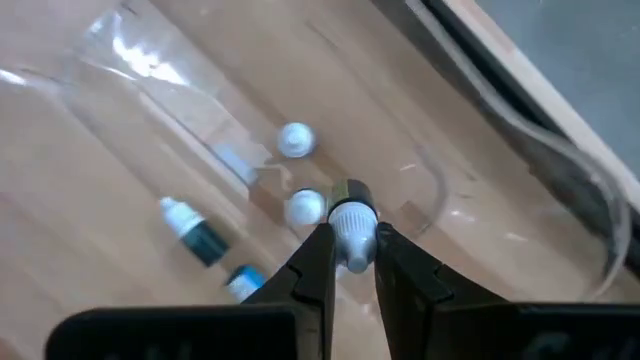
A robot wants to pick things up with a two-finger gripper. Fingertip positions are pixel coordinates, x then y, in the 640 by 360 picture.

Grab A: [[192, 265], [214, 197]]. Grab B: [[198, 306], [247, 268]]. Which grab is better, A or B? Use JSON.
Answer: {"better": "A", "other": "misses"}

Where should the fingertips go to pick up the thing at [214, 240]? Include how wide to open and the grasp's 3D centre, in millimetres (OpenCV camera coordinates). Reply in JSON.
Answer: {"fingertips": [[180, 246], [225, 209]], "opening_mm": 37, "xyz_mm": [-75, 29, 198]}

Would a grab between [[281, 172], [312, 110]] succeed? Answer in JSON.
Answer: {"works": true}

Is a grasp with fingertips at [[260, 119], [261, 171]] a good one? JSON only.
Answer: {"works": false, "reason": "misses"}

